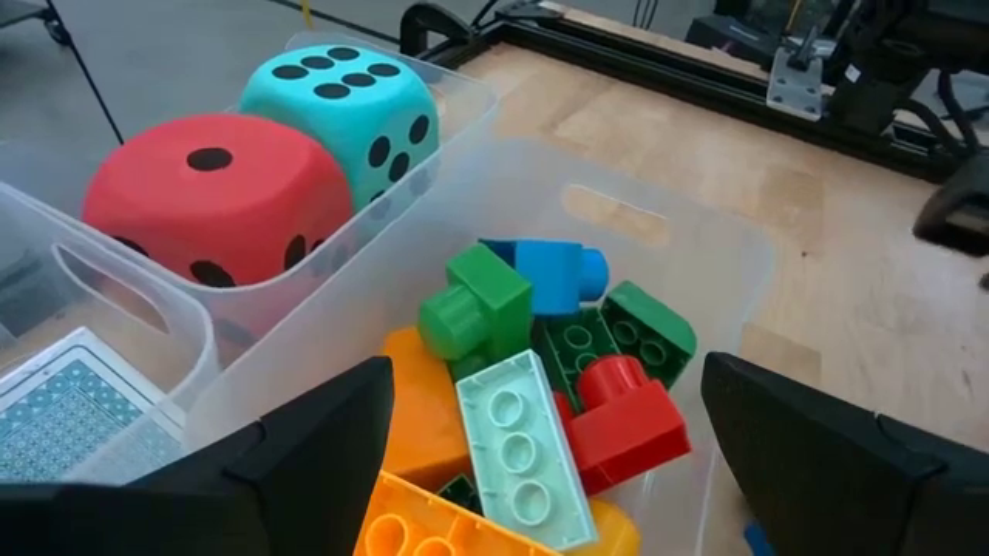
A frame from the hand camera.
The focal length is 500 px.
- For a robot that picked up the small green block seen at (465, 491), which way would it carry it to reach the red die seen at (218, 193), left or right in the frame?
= left
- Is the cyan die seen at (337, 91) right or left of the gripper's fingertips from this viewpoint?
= left
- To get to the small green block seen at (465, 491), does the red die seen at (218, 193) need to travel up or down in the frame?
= down
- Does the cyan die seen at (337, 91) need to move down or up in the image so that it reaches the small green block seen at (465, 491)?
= down
